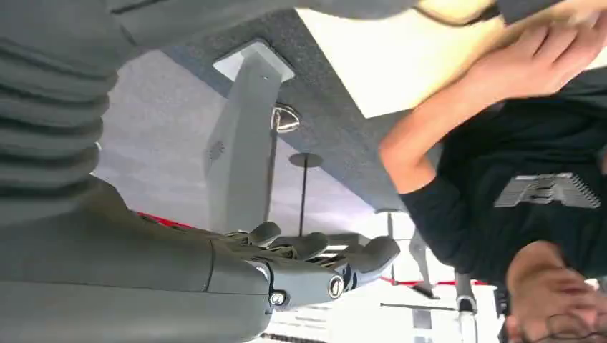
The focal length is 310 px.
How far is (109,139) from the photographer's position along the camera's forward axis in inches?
99.53

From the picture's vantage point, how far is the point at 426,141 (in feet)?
1.859

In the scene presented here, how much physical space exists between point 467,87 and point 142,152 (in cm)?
282.7

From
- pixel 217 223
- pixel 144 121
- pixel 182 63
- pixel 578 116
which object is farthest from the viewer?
pixel 144 121

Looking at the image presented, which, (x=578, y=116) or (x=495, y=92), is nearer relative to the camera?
(x=495, y=92)

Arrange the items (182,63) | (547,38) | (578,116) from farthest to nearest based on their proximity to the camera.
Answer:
1. (182,63)
2. (578,116)
3. (547,38)

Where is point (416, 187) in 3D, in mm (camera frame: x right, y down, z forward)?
(249, 31, 683)

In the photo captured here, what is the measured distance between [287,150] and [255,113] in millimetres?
1054

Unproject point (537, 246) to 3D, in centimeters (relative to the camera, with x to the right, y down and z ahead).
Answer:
(53.9, 17.0, 70.8)

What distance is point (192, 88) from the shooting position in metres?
1.800

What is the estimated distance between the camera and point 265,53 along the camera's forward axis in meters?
1.413

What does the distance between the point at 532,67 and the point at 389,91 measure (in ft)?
0.628

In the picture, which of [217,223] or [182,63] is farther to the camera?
[182,63]

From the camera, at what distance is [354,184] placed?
3.036 meters

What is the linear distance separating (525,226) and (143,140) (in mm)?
2582

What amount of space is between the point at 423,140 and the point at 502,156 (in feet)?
1.077

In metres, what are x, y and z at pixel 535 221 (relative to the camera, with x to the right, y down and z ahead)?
(0.547, 0.115, 0.726)

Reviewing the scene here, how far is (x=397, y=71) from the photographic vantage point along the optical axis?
46.1cm

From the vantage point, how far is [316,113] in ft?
6.329

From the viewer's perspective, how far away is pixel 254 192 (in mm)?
1312

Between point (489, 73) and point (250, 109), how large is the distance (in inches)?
41.80

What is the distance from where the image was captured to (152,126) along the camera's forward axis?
2.273 meters
